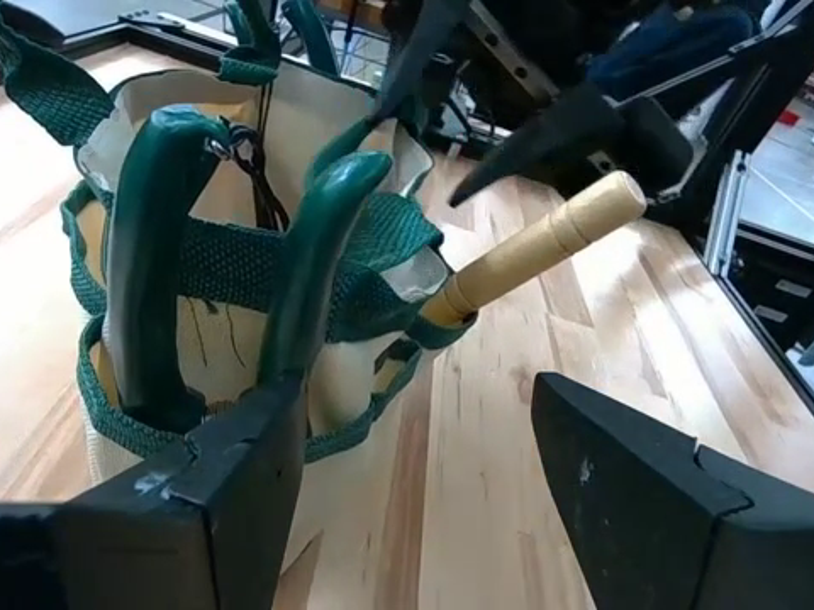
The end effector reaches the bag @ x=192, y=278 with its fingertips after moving 5.0 cm to the left, 2.0 cm up and 2.1 cm forward.
